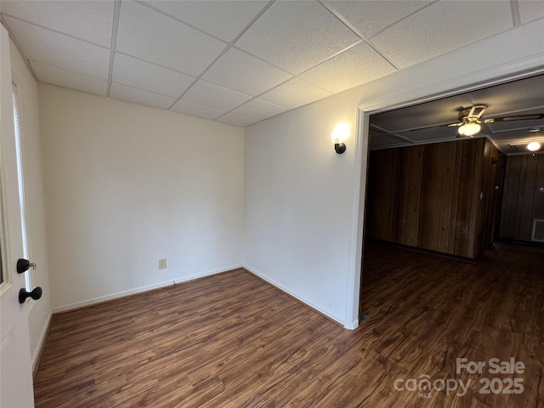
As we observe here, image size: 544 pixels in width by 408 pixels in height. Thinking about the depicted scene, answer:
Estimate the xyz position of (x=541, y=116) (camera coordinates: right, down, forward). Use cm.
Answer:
(310, -101, 261)

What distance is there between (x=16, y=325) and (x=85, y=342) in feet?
4.51

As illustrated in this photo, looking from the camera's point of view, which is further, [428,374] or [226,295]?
[226,295]

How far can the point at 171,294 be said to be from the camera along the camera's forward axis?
3035 mm

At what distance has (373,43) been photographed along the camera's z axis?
5.19ft

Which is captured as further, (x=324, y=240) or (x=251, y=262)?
(x=251, y=262)

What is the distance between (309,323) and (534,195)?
7278 mm

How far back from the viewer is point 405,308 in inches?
109

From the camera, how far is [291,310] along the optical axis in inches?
107

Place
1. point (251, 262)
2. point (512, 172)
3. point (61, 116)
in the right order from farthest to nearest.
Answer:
point (512, 172)
point (251, 262)
point (61, 116)

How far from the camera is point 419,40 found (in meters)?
1.53

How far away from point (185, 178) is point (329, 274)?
7.78 ft

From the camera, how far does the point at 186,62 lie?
1.86 m

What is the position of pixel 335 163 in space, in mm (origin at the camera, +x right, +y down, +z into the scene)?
(686, -437, 2453)

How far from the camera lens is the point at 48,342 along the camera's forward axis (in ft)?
6.75

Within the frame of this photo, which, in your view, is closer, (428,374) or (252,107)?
(428,374)

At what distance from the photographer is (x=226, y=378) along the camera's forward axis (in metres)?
1.74

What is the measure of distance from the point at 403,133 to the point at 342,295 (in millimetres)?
3315

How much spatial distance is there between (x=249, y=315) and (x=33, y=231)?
219cm

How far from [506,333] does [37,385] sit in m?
4.10

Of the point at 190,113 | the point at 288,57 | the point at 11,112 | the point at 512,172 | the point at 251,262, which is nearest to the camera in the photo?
the point at 11,112

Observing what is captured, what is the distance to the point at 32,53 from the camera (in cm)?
176

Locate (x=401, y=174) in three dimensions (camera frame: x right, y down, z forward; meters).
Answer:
(3.11, -0.70, 5.44)
